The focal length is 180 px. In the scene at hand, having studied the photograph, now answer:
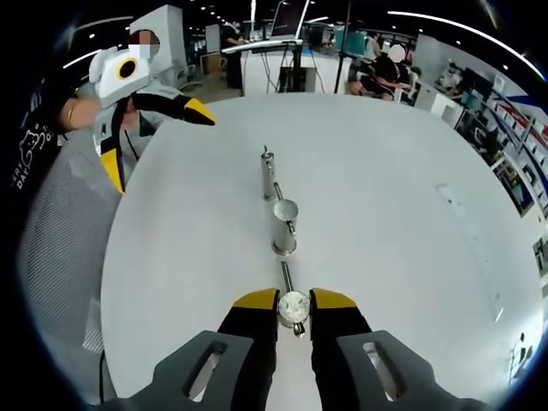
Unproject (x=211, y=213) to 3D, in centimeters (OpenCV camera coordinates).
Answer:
(-9.0, 0.5, 21.2)

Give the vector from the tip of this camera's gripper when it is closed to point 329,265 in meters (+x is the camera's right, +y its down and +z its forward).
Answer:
(0.042, -0.005, 0.052)

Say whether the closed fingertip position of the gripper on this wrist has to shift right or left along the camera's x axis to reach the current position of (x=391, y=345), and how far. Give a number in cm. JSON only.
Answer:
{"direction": "right", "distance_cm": 3.6}

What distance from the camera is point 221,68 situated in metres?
3.072

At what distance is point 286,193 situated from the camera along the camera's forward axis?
233 millimetres

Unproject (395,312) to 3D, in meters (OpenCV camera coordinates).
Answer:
(0.115, 0.108, 0.142)

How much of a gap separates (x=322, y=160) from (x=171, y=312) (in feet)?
0.947

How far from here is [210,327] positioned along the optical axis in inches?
5.31

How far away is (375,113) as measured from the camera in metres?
0.430

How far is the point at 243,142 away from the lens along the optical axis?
30.5cm

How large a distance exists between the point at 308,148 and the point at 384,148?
16.4 cm

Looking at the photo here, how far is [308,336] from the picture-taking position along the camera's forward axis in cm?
13.4

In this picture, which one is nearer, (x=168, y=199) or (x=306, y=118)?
(x=168, y=199)

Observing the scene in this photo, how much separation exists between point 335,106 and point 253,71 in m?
1.582

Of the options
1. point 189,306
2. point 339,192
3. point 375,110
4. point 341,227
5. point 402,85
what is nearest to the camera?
point 189,306

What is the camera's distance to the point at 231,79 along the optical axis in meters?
2.596

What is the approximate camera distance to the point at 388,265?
17.5 cm

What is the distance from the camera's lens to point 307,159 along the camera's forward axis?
27.7cm

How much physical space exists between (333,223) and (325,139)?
7.14 inches

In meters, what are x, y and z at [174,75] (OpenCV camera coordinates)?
(-2.250, -2.725, 2.427)

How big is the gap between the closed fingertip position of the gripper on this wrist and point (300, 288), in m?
0.041

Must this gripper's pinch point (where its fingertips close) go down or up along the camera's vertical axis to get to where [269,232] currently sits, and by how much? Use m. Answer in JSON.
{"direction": "up", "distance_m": 0.036}

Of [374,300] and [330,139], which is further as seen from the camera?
[330,139]

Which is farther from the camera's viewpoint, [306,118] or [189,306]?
[306,118]

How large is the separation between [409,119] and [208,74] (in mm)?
4690

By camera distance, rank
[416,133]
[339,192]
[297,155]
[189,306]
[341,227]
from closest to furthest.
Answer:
[189,306] < [341,227] < [339,192] < [297,155] < [416,133]

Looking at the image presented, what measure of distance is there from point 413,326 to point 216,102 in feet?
2.108
